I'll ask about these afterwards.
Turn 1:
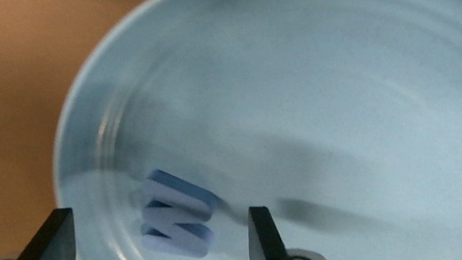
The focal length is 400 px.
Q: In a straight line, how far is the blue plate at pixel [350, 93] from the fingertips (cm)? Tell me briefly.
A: 9.0 centimetres.
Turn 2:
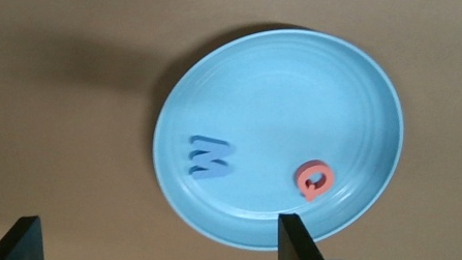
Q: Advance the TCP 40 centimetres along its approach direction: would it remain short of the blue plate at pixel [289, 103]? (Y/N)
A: N
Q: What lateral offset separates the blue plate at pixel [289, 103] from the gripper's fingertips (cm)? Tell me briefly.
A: About 9.5 centimetres right.
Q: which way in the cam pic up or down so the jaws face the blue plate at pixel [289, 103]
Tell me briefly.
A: Up.
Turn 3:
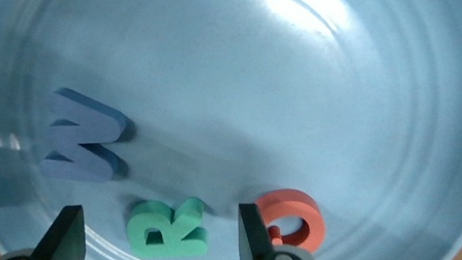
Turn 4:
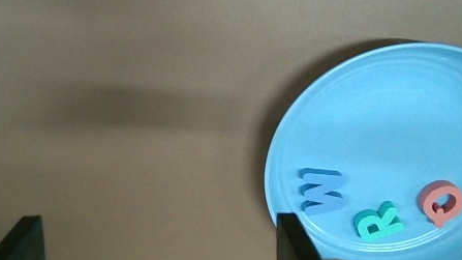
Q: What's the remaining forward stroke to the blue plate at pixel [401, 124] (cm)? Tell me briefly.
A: 13.4 centimetres or so.
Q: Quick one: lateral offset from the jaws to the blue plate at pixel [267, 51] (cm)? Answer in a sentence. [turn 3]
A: It's 4.1 centimetres right.
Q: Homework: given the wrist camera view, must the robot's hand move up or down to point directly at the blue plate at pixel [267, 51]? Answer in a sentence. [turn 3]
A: The answer is up.
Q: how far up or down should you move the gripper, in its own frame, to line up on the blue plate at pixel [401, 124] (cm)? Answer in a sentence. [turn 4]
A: It's 0.6 centimetres up.
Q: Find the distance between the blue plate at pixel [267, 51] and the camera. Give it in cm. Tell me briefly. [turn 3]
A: Estimated at 15.0 centimetres.
